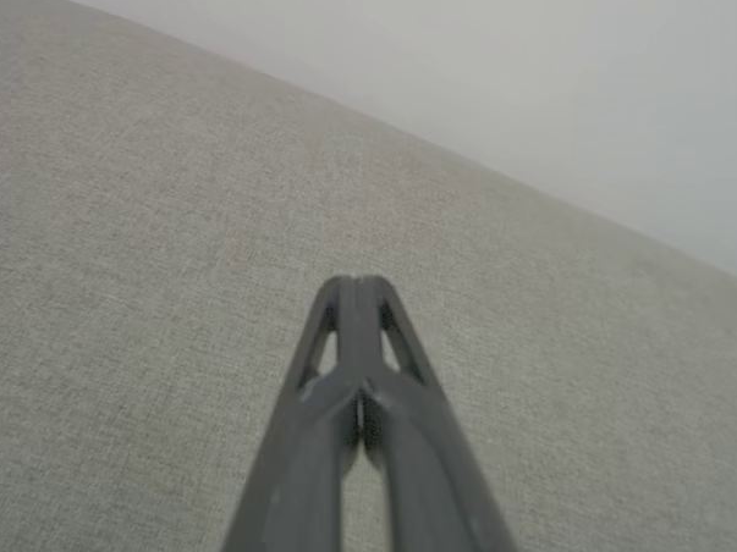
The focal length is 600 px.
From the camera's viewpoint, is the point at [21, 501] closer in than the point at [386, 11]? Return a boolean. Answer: True
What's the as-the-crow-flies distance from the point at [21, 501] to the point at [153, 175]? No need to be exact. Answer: 7 in
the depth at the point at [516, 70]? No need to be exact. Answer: 24 in
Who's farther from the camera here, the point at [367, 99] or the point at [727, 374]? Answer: The point at [367, 99]
